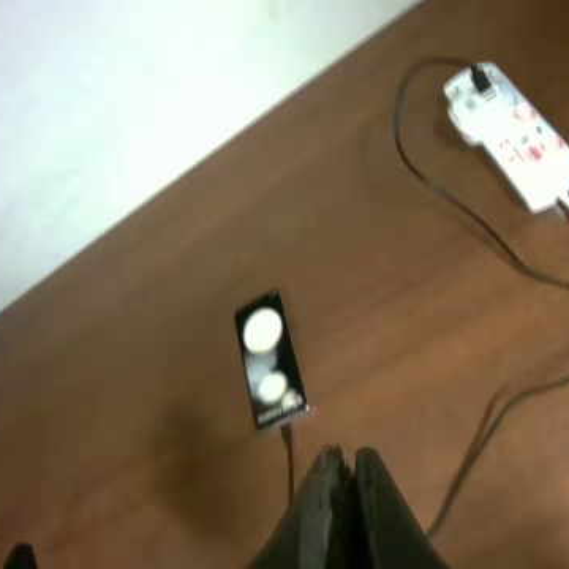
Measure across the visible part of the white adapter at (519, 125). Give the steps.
Real size ≈ 6.8 cm
Edge pixels: (490, 153), (536, 110)
Size in pixels = √((536 − 490)² + (153 − 110)²) = 63 px
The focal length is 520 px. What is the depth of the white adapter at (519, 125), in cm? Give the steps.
Distance = focal length × real size / size in pixels = 520 × 6.8 / 63 = 56.1 cm
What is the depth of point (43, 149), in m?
0.726
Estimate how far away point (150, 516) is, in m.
0.600
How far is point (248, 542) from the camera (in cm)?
53.1
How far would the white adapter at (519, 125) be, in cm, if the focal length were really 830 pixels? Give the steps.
Distance = focal length × real size / size in pixels = 830 × 6.8 / 63 = 89.6 cm
